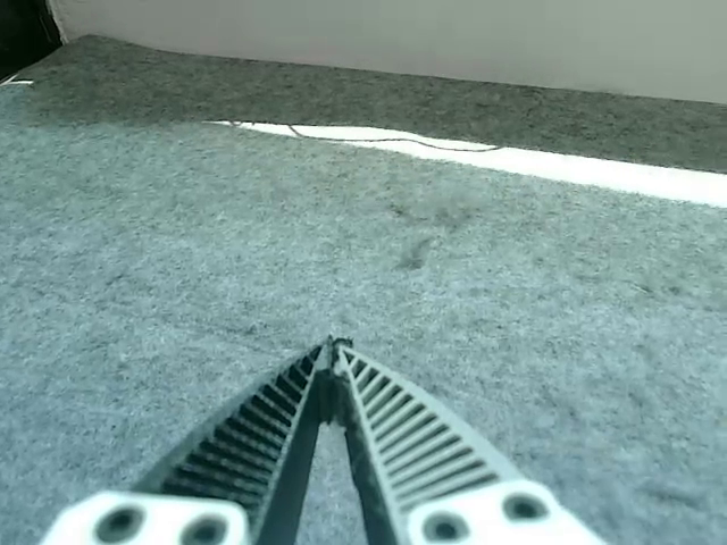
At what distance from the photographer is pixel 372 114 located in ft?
1.312

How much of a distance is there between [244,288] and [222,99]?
0.223 meters

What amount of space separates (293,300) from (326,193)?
0.303 ft

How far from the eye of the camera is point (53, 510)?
7.73 inches

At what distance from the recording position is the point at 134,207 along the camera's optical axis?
329 millimetres

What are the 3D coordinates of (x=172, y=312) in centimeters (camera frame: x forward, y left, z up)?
(26.4, 9.9, -2.1)

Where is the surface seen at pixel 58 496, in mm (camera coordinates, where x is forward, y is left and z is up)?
(200, 119, -88)

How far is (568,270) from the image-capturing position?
0.897 ft

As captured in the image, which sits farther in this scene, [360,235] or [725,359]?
[360,235]

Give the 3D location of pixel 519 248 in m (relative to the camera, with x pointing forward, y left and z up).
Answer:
(0.287, -0.087, 0.014)

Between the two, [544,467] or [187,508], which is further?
[544,467]

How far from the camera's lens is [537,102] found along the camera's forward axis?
40.2 centimetres

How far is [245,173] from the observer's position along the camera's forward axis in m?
0.351

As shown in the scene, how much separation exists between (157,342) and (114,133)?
222 mm

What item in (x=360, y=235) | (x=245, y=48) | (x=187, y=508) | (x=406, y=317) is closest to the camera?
(x=187, y=508)

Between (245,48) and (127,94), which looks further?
(245,48)

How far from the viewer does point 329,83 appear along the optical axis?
0.439 m

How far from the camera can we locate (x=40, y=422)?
22.3 cm

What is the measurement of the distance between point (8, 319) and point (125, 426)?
0.338ft

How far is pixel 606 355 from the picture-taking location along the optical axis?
235 mm

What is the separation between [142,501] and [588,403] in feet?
0.636

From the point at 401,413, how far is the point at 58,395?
0.652ft

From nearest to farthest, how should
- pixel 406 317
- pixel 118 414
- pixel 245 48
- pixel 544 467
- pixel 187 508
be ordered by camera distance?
pixel 187 508 < pixel 544 467 < pixel 118 414 < pixel 406 317 < pixel 245 48
